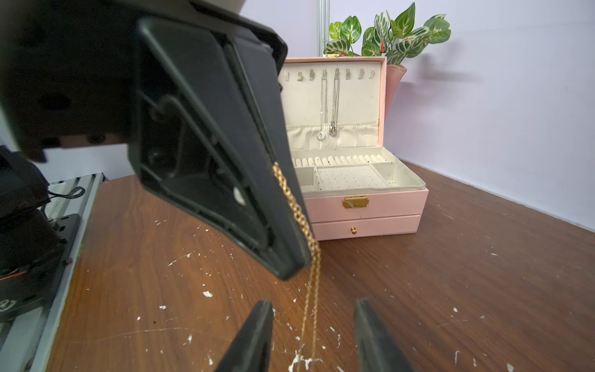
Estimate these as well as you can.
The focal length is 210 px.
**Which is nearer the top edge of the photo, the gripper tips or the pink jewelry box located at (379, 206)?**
The pink jewelry box located at (379, 206) is closer to the top edge than the gripper tips.

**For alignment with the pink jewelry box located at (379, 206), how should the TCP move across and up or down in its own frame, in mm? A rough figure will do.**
The gripper should go 115 mm right and 80 mm down.

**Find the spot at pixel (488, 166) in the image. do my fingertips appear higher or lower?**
The fingertips are lower in the image.

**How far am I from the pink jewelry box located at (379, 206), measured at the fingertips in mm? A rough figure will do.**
252 mm away.

